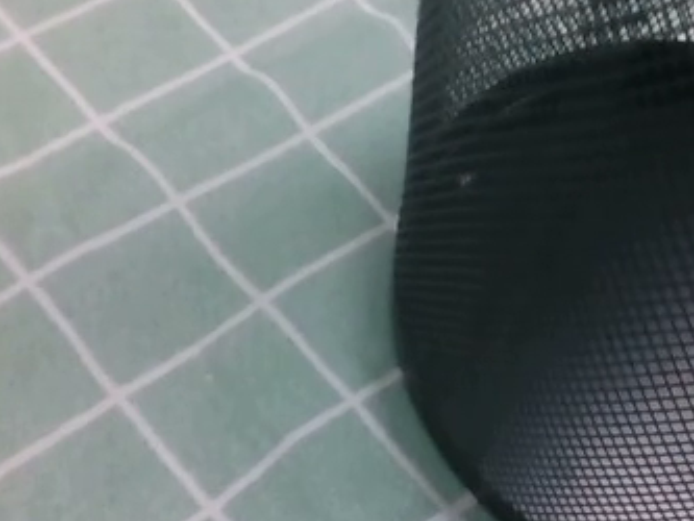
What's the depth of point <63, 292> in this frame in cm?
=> 35.2 cm
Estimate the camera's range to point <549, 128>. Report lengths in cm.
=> 24.6 cm
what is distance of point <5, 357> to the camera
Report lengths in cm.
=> 34.1 cm
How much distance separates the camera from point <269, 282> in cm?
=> 35.7 cm
